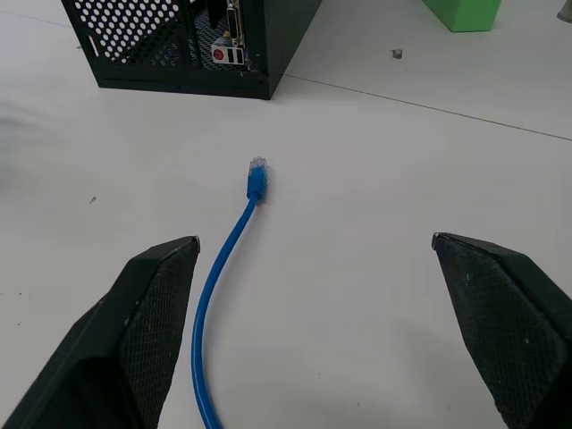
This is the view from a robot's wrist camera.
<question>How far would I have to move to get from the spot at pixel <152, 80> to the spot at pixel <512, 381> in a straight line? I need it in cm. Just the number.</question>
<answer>35.0</answer>
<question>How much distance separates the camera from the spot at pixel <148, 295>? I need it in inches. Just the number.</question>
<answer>2.6</answer>
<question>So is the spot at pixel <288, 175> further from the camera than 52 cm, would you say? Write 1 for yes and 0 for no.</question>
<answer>0</answer>
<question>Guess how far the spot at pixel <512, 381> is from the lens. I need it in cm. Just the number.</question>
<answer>6.9</answer>
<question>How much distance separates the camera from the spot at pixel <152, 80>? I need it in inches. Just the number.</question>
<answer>13.0</answer>
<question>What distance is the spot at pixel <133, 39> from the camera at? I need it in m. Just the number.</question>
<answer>0.306</answer>
